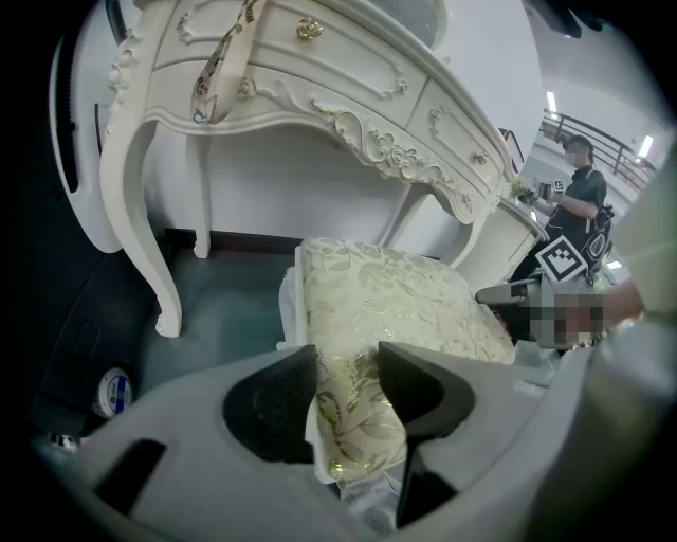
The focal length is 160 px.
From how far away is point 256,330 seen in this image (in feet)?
1.636

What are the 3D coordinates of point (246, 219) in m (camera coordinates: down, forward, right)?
(-0.223, 0.630, -0.422)

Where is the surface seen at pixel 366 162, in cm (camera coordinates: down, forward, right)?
(-18.4, 24.1, 4.1)

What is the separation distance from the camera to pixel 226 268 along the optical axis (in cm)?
61.8

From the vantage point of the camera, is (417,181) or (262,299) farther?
(262,299)

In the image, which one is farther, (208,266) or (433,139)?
(208,266)

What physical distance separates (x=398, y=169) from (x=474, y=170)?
0.733 ft

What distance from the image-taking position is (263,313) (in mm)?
552

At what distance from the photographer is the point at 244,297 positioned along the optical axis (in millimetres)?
563

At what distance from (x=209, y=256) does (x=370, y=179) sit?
0.829 metres

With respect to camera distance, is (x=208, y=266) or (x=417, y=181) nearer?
(x=417, y=181)

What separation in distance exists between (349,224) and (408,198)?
0.335m

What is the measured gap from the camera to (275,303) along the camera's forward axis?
600 millimetres

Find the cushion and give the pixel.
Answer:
(402, 306)

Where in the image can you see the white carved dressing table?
[318,74]

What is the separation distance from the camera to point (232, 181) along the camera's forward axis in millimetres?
501

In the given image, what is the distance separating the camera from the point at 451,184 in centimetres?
30.3

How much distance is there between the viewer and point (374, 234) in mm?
922

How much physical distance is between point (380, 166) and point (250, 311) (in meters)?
0.602
